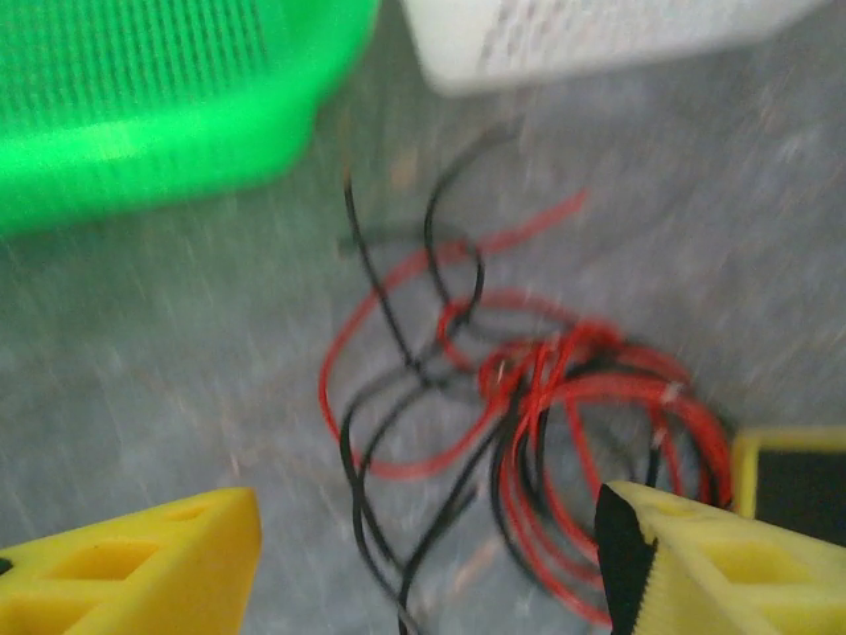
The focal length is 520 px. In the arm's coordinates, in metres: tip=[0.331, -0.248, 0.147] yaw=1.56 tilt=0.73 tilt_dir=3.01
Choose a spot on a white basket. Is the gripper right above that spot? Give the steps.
White basket: at (473, 42)
Going straight down, the gripper lands at: (394, 484)
Error right in the picture: about 0.029 m
Error up in the picture: about 0.168 m
Picture right, in the arm's axes = (cos(yaw), sin(yaw)) = (cos(1.56), sin(1.56)) = (0.011, 1.000)
Picture up, in the arm's axes = (-sin(yaw), cos(yaw)) = (-1.000, 0.011)
Move = error right * picture right + error up * picture up = 0.029 * (0.011, 1.000) + 0.168 * (-1.000, 0.011) = (-0.168, 0.031) m
New position = tip + move = (0.331, -0.248) + (-0.168, 0.031) = (0.163, -0.217) m
Distance to move = sqrt((-0.168)^2 + 0.031^2) = 0.171 m
Lined up (within 0.02 m)? 0.171 >= 0.02, so no
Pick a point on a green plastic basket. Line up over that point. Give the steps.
Green plastic basket: at (89, 86)
Going straight down, the gripper lands at: (394, 484)
Error right in the picture: about -0.149 m
Error up in the picture: about 0.186 m
Picture right, in the arm's axes = (cos(yaw), sin(yaw)) = (cos(1.56), sin(1.56)) = (0.011, 1.000)
Picture up, in the arm's axes = (-sin(yaw), cos(yaw)) = (-1.000, 0.011)
Move = error right * picture right + error up * picture up = -0.149 * (0.011, 1.000) + 0.186 * (-1.000, 0.011) = (-0.188, -0.147) m
New position = tip + move = (0.331, -0.248) + (-0.188, -0.147) = (0.143, -0.395) m
Distance to move = sqrt((-0.188)^2 + (-0.147)^2) = 0.239 m
Lined up before the move (within 0.02 m)? 0.239 >= 0.02, so no
